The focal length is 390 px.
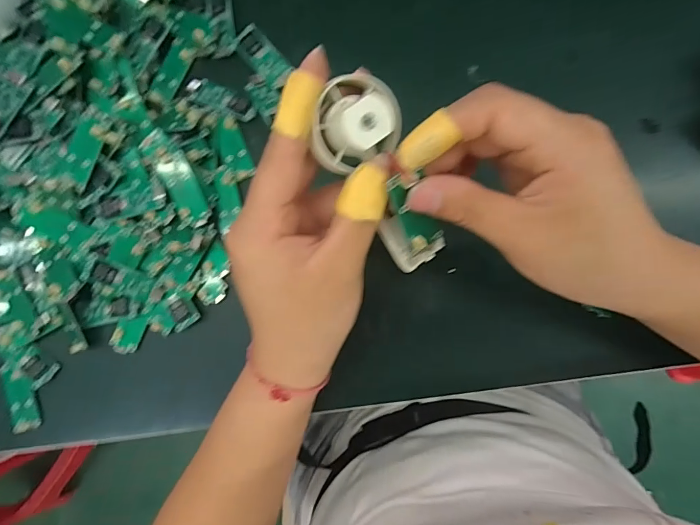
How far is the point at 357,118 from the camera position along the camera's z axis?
0.501 feet

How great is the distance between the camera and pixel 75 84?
263mm

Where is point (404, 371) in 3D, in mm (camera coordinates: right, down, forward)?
(44, 87, 317)

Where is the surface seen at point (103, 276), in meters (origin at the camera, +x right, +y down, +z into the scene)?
(-0.165, 0.009, 0.265)

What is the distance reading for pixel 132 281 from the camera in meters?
0.272

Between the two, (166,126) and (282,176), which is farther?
(166,126)

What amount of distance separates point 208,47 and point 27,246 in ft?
0.627

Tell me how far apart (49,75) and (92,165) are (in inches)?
2.58

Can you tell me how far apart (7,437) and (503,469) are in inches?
13.79

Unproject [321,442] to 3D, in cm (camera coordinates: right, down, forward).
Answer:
(-2.9, 18.1, 39.9)

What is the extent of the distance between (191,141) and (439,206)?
19.4 centimetres

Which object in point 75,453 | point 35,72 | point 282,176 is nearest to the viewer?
point 282,176

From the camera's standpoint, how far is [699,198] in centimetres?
27.3

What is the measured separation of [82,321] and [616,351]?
0.366 meters

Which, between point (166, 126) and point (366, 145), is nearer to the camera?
point (366, 145)

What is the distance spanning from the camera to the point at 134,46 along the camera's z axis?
0.276 meters

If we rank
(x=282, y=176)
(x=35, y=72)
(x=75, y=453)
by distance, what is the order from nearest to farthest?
(x=282, y=176), (x=35, y=72), (x=75, y=453)

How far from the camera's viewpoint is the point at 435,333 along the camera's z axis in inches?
12.62

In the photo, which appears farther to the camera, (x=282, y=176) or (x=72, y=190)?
(x=72, y=190)

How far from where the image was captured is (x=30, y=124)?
0.821ft

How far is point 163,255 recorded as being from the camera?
27.2 centimetres

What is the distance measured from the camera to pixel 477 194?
0.529 ft
